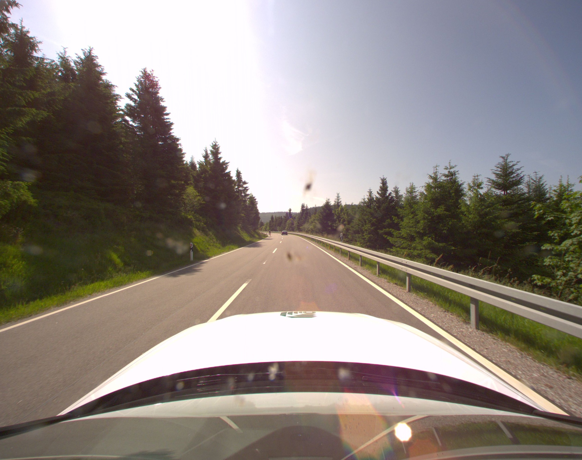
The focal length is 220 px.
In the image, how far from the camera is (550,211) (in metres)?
7.97

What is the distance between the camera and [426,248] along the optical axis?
14.6 meters

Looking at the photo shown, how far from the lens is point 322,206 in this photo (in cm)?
5112

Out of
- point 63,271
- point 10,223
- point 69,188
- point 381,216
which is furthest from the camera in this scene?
point 381,216

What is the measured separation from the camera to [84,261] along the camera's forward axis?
821 cm

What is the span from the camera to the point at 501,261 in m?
13.6

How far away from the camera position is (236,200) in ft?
112

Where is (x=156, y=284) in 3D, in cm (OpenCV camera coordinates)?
(-431, 173, 678)

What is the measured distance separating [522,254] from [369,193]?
22.5 meters

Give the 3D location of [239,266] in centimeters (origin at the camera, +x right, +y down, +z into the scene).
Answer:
(-247, 165, 972)

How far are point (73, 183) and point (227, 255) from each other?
10685 mm

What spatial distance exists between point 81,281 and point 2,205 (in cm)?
291

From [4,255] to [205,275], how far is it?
527 centimetres

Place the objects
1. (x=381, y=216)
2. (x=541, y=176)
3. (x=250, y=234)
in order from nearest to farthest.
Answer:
1. (x=541, y=176)
2. (x=381, y=216)
3. (x=250, y=234)

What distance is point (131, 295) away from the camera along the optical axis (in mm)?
5704

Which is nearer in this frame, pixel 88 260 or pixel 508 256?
pixel 88 260

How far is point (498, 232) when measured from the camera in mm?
13622

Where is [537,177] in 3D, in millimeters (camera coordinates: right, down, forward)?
(19696, -4079, 17705)

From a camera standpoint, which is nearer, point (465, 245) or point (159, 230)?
point (465, 245)

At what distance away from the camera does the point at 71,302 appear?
5.38 m

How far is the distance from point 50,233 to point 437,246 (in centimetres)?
1913

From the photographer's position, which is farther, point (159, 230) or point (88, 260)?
point (159, 230)

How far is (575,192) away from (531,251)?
1182cm
